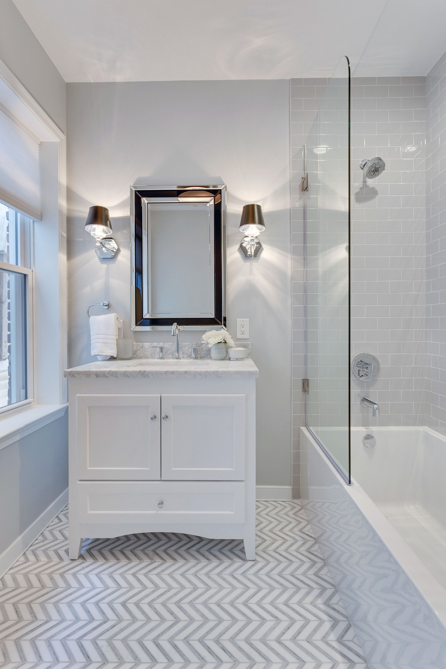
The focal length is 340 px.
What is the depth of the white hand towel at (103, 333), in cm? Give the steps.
Endpoints: (105, 314), (105, 359)
Actual size ≈ 25.9 cm
Apparent size = 359 − 314 = 45 px
Distance = focal length × actual size ÷ apparent size = 340 × 25.9 ÷ 45 = 195.7 cm
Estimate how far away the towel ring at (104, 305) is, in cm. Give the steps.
Endpoints: (87, 314), (109, 302)
Actual size ≈ 15.5 cm
Apparent size = √((109 − 87)² + (314 − 302)²) = 25 px
Distance = focal length × actual size ÷ apparent size = 340 × 15.5 ÷ 25 = 210.8 cm
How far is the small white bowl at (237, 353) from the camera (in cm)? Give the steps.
Endpoints: (227, 351), (246, 351)
Actual size ≈ 10.7 cm
Apparent size = 246 − 227 = 19 px
Distance = focal length × actual size ÷ apparent size = 340 × 10.7 ÷ 19 = 191.5 cm
